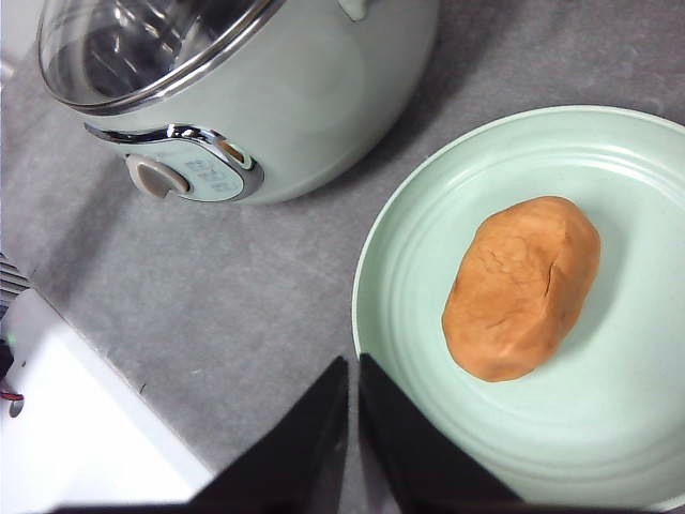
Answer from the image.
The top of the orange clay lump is 57 mm above the table.
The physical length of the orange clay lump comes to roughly 88 mm.
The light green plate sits 220 mm from the camera.
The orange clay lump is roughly 58 mm across.
